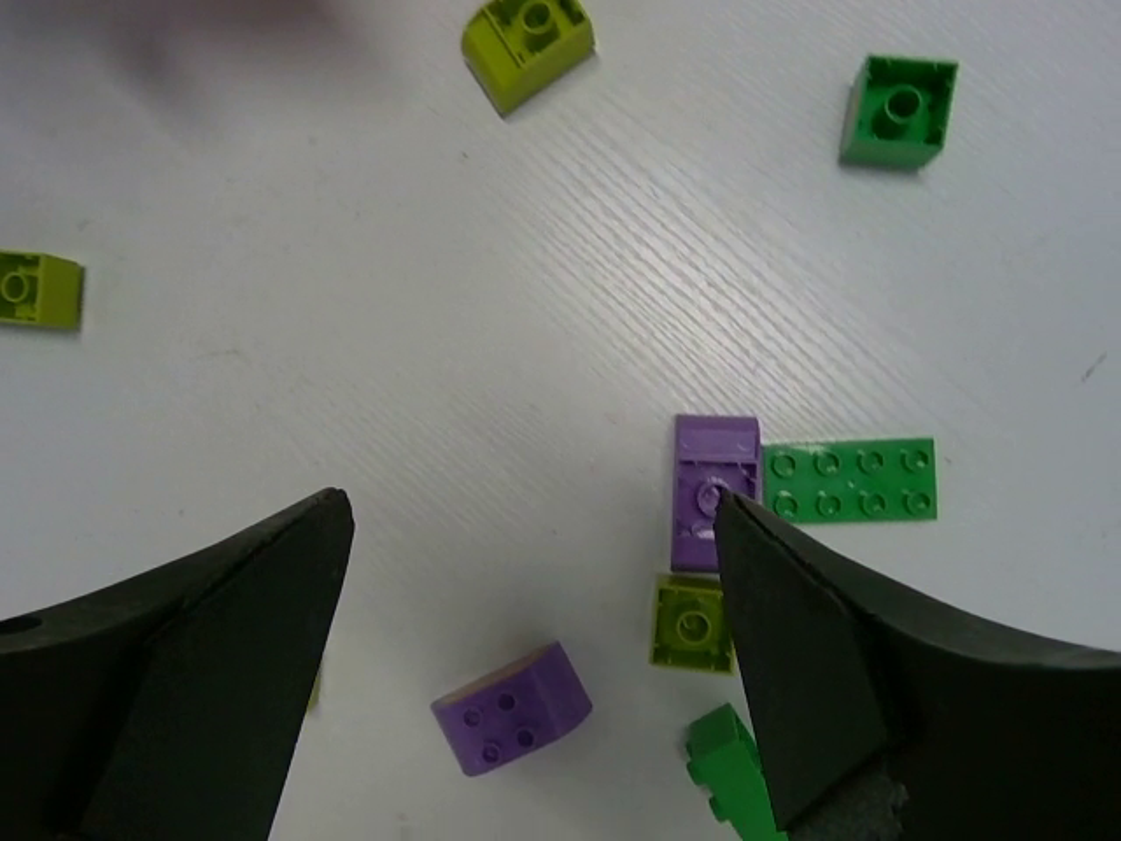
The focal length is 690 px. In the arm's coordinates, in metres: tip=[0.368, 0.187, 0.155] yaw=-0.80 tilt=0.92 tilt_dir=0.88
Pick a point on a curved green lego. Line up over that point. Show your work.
Curved green lego: at (522, 44)
Where the gripper would land: (594, 479)
Offset right in the picture ≈ -0.027 m
Offset up in the picture ≈ 0.175 m
Picture right, in the arm's axes = (cos(yaw), sin(yaw)) = (cos(-0.80), sin(-0.80)) = (0.697, -0.717)
Picture up, in the arm's axes = (-sin(yaw), cos(yaw)) = (0.717, 0.697)
Move = offset right · picture right + offset up · picture up = -0.027 · (0.697, -0.717) + 0.175 · (0.717, 0.697) = (0.107, 0.141) m
Goal = tip + move = (0.368, 0.187) + (0.107, 0.141) = (0.475, 0.328) m
Length of the move = √(0.107² + 0.141²) = 0.177 m
Lined up before moving (within 0.02 m)? 0.177 ≥ 0.02, so no
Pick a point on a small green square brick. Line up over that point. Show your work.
Small green square brick: at (897, 121)
Where the gripper would land: (594, 479)
Offset right in the picture ≈ 0.113 m
Offset up in the picture ≈ 0.132 m
Picture right, in the arm's axes = (cos(yaw), sin(yaw)) = (cos(-0.80), sin(-0.80)) = (0.697, -0.717)
Picture up, in the arm's axes = (-sin(yaw), cos(yaw)) = (0.717, 0.697)
Move = offset right · picture right + offset up · picture up = 0.113 · (0.697, -0.717) + 0.132 · (0.717, 0.697) = (0.173, 0.011) m
Goal = tip + move = (0.368, 0.187) + (0.173, 0.011) = (0.541, 0.198) m
Length of the move = √(0.173² + 0.011²) = 0.173 m
Lined up before moving (within 0.02 m)? 0.173 ≥ 0.02, so no
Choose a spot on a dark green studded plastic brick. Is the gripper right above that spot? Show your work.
Dark green studded plastic brick: at (834, 480)
Where the gripper would land: (594, 479)
Offset right in the picture ≈ 0.094 m
Offset up in the picture ≈ 0.001 m
Picture right, in the arm's axes = (cos(yaw), sin(yaw)) = (cos(-0.80), sin(-0.80)) = (0.697, -0.717)
Picture up, in the arm's axes = (-sin(yaw), cos(yaw)) = (0.717, 0.697)
Move = offset right · picture right + offset up · picture up = 0.094 · (0.697, -0.717) + 0.001 · (0.717, 0.697) = (0.066, -0.067) m
Goal = tip + move = (0.368, 0.187) + (0.066, -0.067) = (0.434, 0.120) m
Length of the move = √(0.066² + (-0.067)²) = 0.094 m
Lined up (within 0.02 m)? 0.094 ≥ 0.02, so no
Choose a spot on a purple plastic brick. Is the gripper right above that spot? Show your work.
Purple plastic brick: at (515, 710)
Where the gripper would land: (594, 479)
Offset right in the picture ≈ -0.029 m
Offset up in the picture ≈ -0.092 m
Picture right, in the arm's axes = (cos(yaw), sin(yaw)) = (cos(-0.80), sin(-0.80)) = (0.697, -0.717)
Picture up, in the arm's axes = (-sin(yaw), cos(yaw)) = (0.717, 0.697)
Move = offset right · picture right + offset up · picture up = -0.029 · (0.697, -0.717) + (-0.092) · (0.717, 0.697) = (-0.086, -0.043) m
Goal = tip + move = (0.368, 0.187) + (-0.086, -0.043) = (0.282, 0.144) m
Length of the move = √((-0.086)² + (-0.043)²) = 0.096 m
Lined up (within 0.02 m)? 0.096 ≥ 0.02, so no
